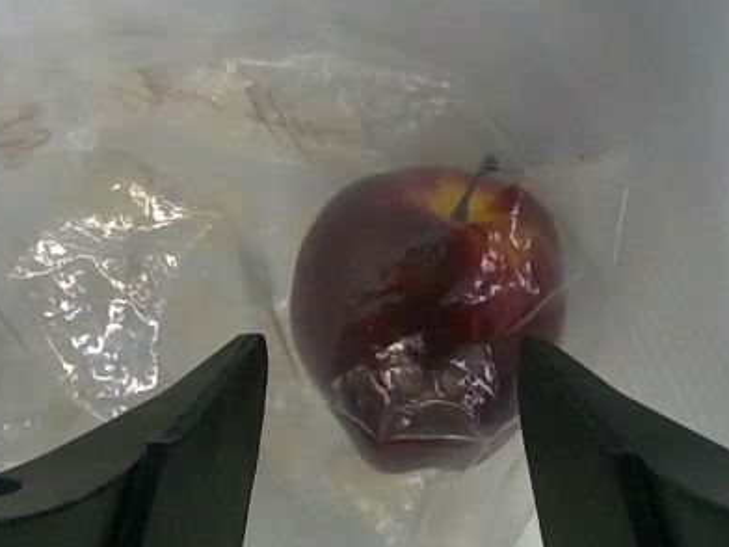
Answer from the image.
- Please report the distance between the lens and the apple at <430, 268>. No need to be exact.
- 18 cm
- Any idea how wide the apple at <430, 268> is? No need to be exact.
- 8 cm
